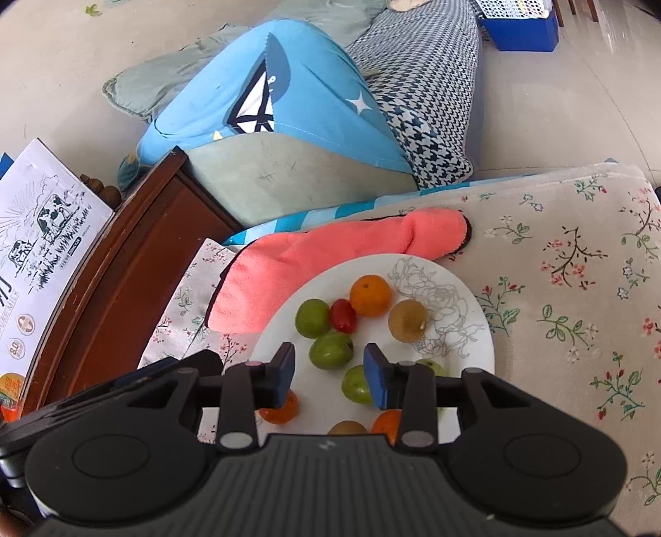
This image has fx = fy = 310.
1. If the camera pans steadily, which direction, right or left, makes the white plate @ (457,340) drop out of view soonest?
Left.
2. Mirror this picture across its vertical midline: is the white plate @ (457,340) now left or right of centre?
Left.
